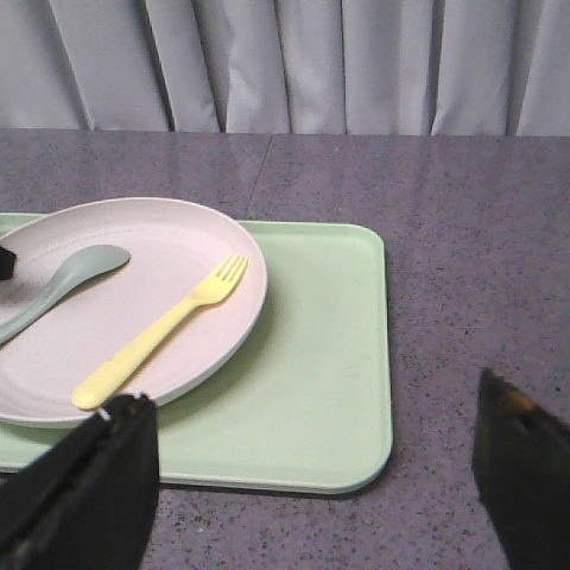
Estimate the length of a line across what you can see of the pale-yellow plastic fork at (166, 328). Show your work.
Physical size ≈ 16.3 cm
Endpoints: (76, 406), (247, 259)
Size in pixels = √((247 - 76)² + (406 - 259)²) = 225 px
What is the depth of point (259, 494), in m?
0.314
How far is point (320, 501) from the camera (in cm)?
31.0
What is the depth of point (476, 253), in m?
0.502
